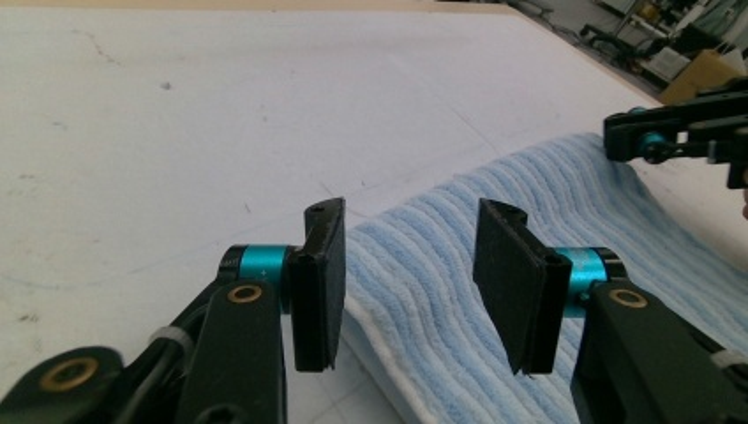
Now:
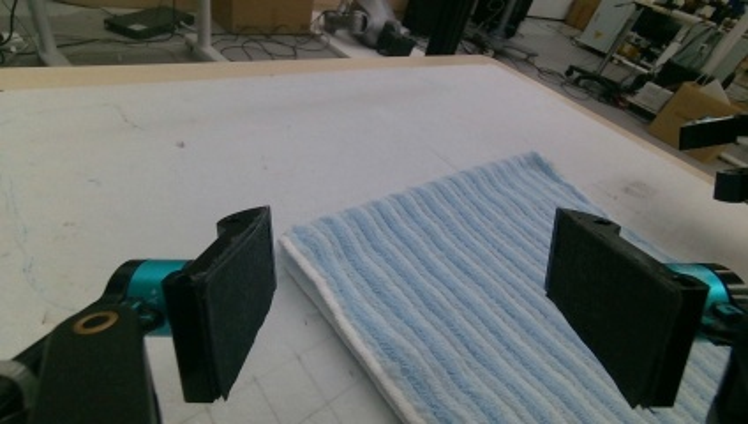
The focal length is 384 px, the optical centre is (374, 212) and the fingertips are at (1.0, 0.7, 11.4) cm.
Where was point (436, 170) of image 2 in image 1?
[457, 132]
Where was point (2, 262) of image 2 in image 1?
out of view
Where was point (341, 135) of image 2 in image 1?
[351, 85]
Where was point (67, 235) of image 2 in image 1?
[25, 190]
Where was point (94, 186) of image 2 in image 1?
[59, 131]
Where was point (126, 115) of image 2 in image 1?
[100, 47]
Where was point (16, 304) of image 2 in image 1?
out of view
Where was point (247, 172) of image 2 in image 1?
[245, 123]
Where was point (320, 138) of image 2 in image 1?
[328, 88]
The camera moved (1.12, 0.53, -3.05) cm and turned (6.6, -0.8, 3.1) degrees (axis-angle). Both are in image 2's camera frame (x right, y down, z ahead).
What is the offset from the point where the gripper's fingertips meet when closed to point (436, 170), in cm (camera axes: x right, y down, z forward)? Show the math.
In image 1: (457, 132)
Lens distortion: small
With the camera's turn undone = (457, 132) rotated by (-6.6, 0.8, -3.1) degrees = (458, 173)
Disparity in x = 458 - 436 = 22 px
Pixels from centre = 458 - 374 = 84 px
Depth = (focal length * move right - pixels from centre * move ahead) / disparity = (384 * 1.12 - 84 * (-3.05)) / 22 = (430.08 - (-256.2)) / 22 = 686.28 / 22 = 31.2 cm
Right of the camera = (x - centre x) * depth / focal length = (436 - 374) * 31.2 / 384 = 5.0 cm
Down from the camera = (y - centre y) * depth / focal length = (170 - 212) * 31.2 / 384 = -3.4 cm
From the fingertips = (right, down, depth) - fingertips = (5.0, -3.4, 31.2) - (1.0, 0.7, 11.4) = (4.0, -4.1, 19.8) cm
Between the fingers? no
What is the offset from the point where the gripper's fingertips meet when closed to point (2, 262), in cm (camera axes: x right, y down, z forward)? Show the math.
In image 1: out of view, so can't triangulate
Depth by eye ≈ 16.7 cm
Right of the camera = (x - centre x) * depth / focal length = (2 - 374) * 16.7 / 384 = -16.2 cm
Down from the camera = (y - centre y) * depth / focal length = (262 - 212) * 16.7 / 384 = 2.2 cm
From the fingertips = (right, down, depth) - fingertips = (-16.2, 2.2, 16.7) - (1.0, 0.7, 11.4) = (-17.2, 1.5, 5.3) cm
Between the fingers? no
